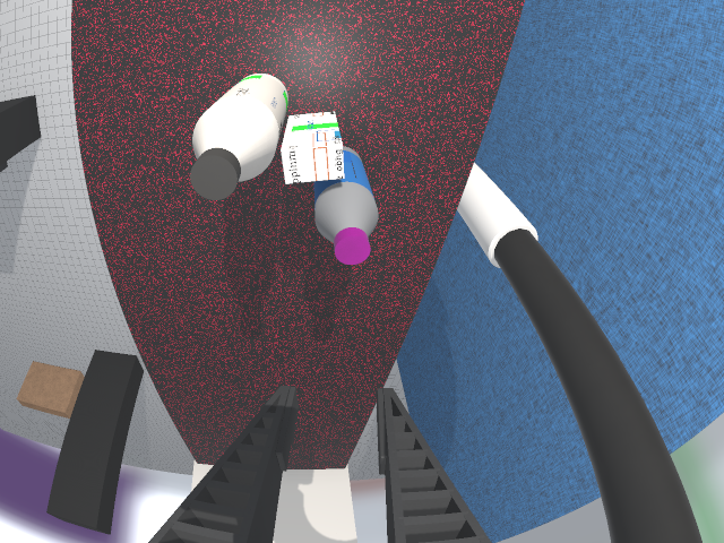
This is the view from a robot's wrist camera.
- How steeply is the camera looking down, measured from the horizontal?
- ~49 degrees
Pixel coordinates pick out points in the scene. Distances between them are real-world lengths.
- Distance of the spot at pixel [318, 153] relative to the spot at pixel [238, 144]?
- ~90 mm
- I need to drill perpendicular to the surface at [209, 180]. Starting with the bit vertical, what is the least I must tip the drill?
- ~0 degrees
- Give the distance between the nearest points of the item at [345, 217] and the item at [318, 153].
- ~11 mm
